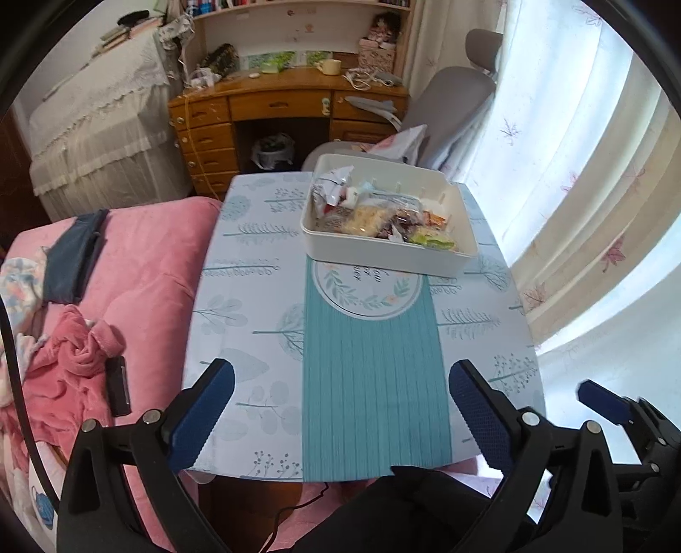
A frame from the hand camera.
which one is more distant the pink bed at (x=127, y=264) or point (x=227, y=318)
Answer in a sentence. Between the pink bed at (x=127, y=264) and point (x=227, y=318), the object deeper in the scene is the pink bed at (x=127, y=264).
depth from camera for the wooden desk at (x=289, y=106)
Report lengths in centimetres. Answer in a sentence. In camera coordinates, the wooden desk at (x=289, y=106) has a depth of 100.1 centimetres.
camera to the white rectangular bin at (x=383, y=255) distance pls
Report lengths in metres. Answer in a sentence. Measured from the camera, the white rectangular bin at (x=383, y=255) is 0.452 metres away.
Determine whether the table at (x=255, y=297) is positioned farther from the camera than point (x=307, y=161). No
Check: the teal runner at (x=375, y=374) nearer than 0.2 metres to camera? No
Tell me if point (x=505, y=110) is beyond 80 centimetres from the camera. No
